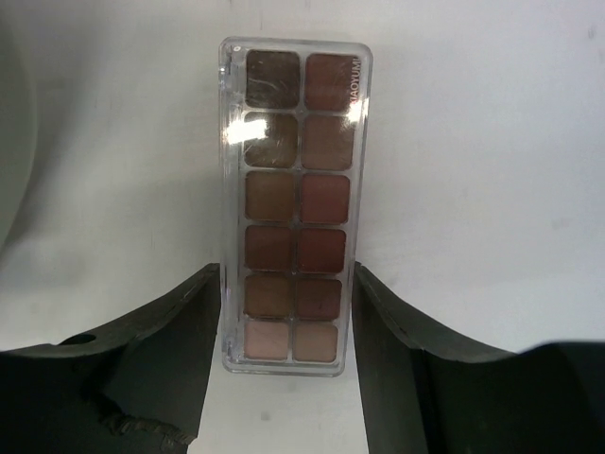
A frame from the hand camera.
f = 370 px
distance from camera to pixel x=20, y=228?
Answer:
0.155 meters
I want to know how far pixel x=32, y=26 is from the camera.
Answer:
0.133 meters
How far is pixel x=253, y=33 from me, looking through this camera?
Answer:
0.134 meters
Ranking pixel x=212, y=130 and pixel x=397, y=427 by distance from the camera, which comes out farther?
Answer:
pixel x=212, y=130
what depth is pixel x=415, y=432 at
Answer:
0.070 meters
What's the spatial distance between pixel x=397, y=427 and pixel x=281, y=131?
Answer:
0.098 meters
